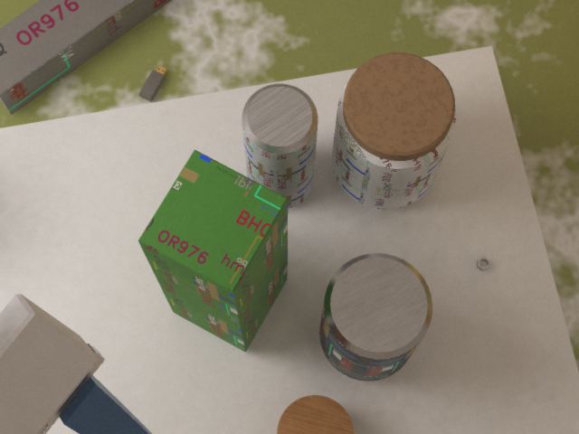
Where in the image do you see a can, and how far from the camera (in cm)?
(374,316), 71.1 cm

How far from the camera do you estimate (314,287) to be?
829 millimetres

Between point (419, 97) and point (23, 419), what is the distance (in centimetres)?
39.8

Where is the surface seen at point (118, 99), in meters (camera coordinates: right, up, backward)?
(-0.142, 0.098, -0.877)

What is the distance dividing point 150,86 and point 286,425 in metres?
0.304

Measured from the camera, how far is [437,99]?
2.445 ft

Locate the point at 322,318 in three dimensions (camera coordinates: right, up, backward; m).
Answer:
(0.024, -0.073, -0.751)

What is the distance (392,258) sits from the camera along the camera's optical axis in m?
0.724

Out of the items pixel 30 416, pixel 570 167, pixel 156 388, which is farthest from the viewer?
pixel 570 167

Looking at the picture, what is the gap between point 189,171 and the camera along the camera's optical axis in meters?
0.638

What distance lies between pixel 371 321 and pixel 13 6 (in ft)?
1.414

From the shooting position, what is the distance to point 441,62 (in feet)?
2.910

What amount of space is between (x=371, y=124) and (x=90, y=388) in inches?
13.43

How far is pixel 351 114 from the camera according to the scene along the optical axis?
742mm

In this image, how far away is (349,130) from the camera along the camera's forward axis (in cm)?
74.7

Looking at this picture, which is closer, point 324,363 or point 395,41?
point 324,363

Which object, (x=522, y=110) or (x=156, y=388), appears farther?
(x=522, y=110)

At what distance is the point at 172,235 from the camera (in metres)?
0.626
